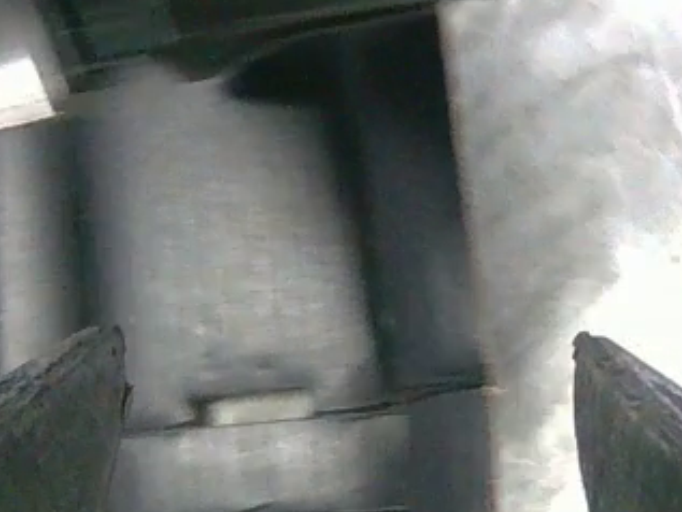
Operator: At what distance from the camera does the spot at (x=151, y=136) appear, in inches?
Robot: ~9.6 in.
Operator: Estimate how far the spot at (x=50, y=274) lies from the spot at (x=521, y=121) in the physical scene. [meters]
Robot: ~0.129 m.
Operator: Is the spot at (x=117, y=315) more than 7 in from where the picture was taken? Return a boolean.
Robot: True
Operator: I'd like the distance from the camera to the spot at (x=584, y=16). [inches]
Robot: ~9.9 in.
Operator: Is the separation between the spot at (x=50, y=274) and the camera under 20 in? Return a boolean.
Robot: True
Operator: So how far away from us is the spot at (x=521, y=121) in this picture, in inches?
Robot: ~9.7 in.
